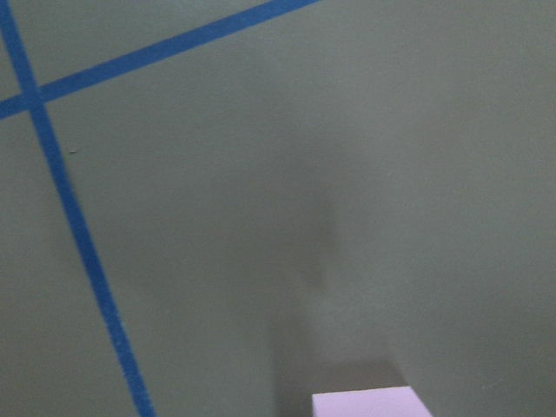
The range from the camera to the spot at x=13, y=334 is 0.26 m.
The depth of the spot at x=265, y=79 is 0.25 m.
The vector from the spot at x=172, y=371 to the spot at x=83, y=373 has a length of 0.06 m.
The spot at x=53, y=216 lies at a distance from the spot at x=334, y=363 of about 0.21 m.
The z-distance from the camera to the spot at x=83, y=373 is 0.26 m.
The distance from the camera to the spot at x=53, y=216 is 0.26 m.
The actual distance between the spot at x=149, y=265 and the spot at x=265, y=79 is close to 0.14 m.
